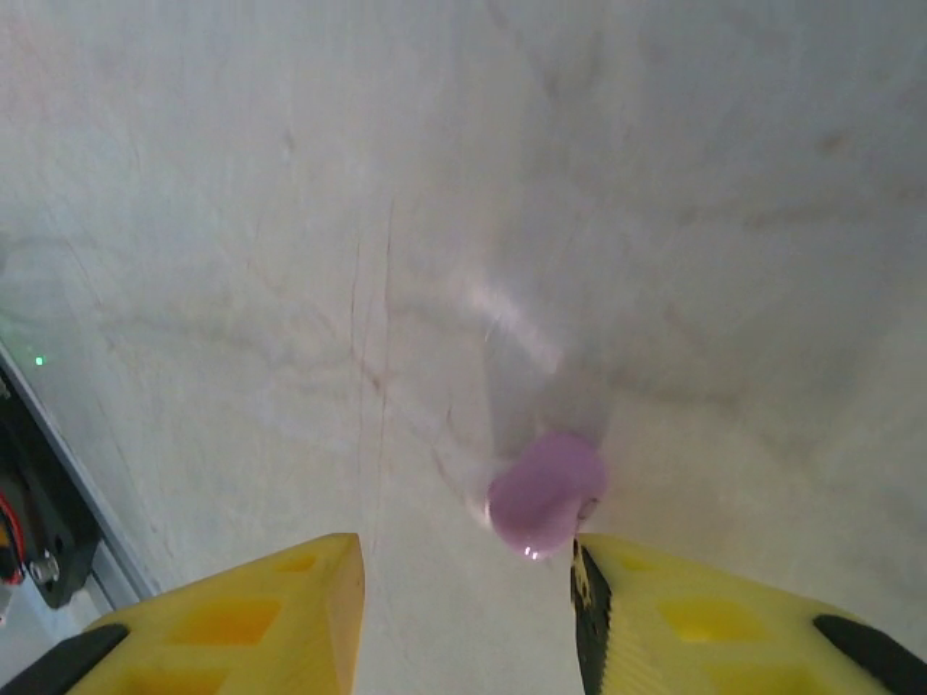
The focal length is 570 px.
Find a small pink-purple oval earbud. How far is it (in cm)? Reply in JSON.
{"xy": [539, 500], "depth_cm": 10.1}
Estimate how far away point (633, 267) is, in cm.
8.7
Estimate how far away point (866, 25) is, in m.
0.066
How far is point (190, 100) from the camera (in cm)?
13.8
